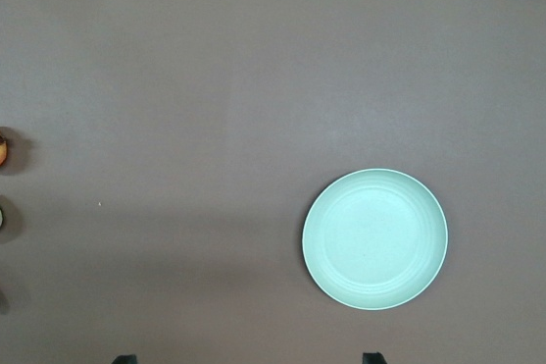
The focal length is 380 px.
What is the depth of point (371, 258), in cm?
61.6
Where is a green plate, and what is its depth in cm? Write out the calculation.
Pixel: (374, 237)
Edges: (302, 239), (447, 239)
Size in pixels = 447 - 302 = 145 px
Actual size ≈ 22.9 cm
Distance = focal length * actual size / size in pixels = 380 * 22.9 / 145 = 60.0 cm
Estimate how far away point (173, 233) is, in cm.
62.8
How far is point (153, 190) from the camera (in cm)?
61.9
